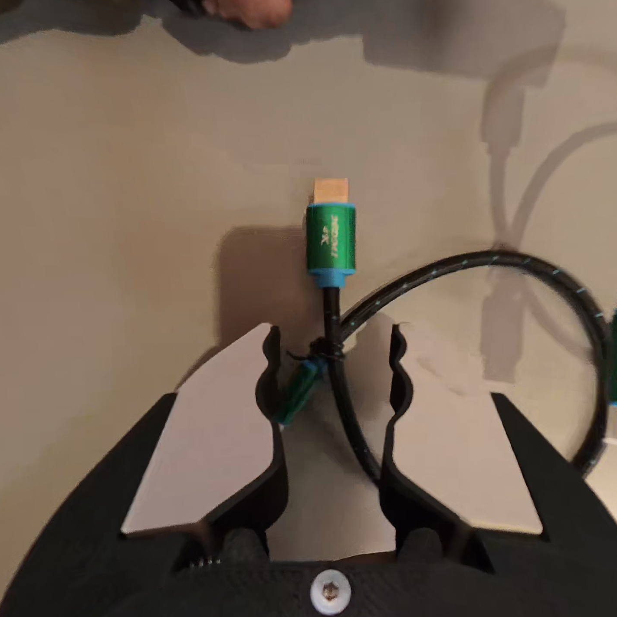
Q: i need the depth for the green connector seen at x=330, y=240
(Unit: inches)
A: 5.2 in
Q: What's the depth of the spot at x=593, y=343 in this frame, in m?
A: 0.152 m
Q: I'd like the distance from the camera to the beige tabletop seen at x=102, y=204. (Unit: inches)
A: 6.8 in
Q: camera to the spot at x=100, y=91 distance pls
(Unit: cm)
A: 18.1 cm
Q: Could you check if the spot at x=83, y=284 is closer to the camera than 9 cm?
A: no
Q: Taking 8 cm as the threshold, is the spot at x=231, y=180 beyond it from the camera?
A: yes
